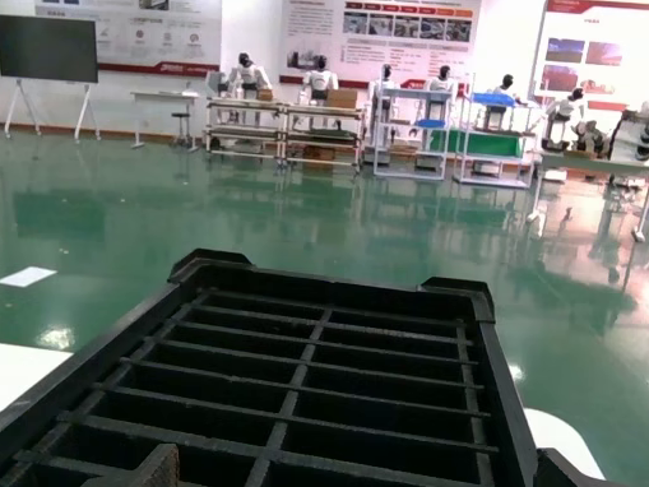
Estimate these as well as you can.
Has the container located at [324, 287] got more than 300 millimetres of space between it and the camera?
yep
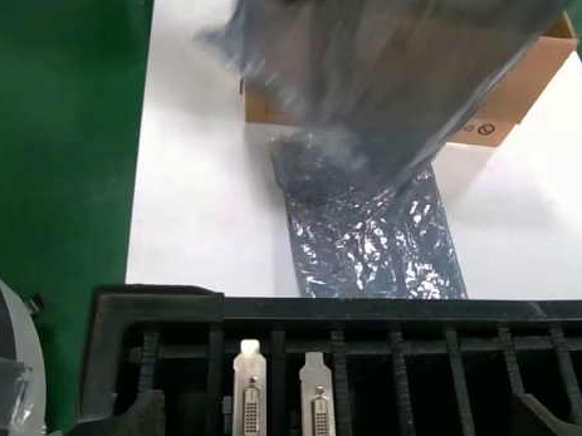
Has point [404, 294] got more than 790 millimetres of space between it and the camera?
nope
